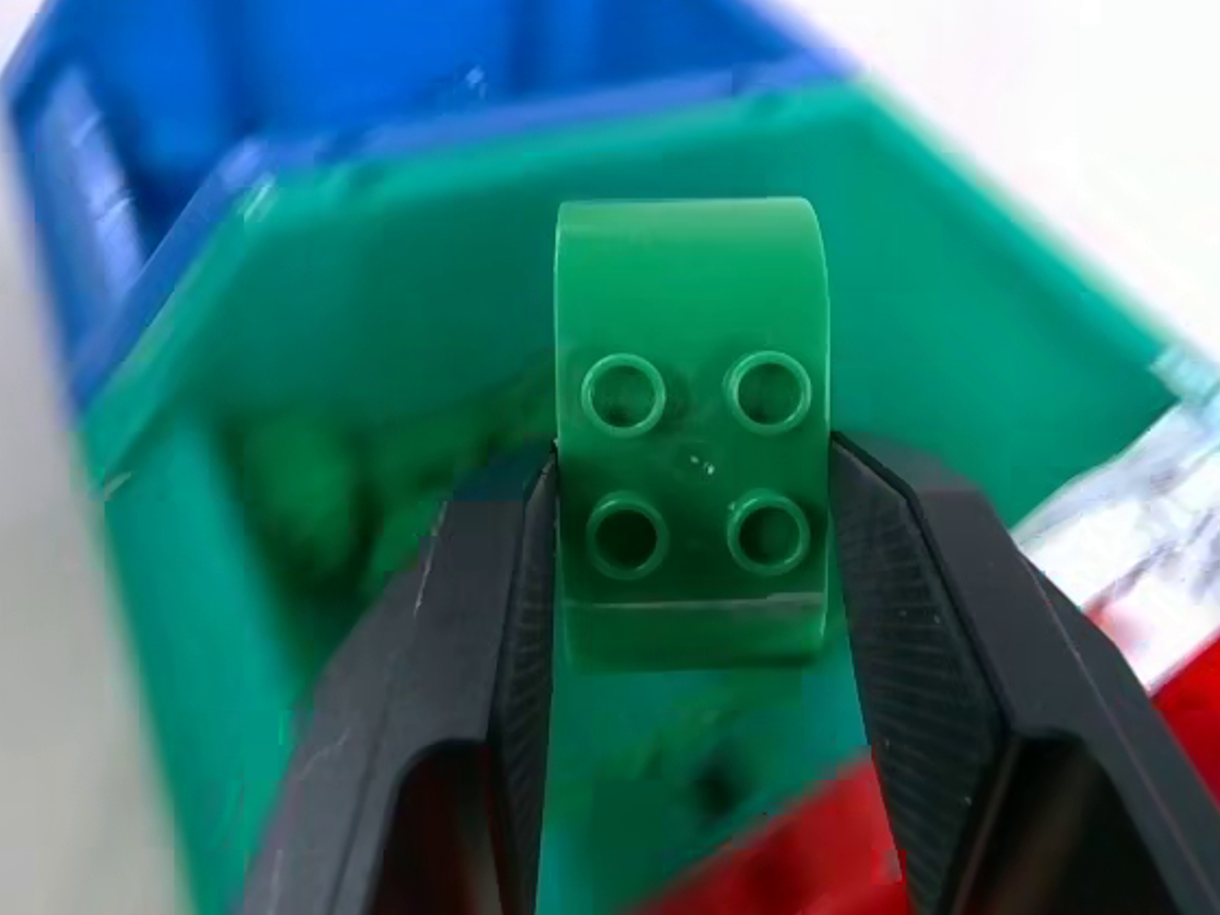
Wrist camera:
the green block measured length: 0.053 m.
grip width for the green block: 0.029 m.
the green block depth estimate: 0.094 m.
